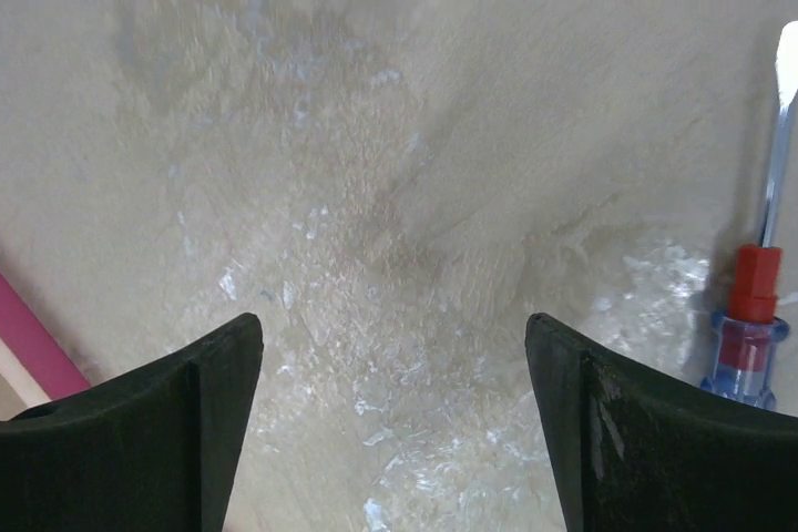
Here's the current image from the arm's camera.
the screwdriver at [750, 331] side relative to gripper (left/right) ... right
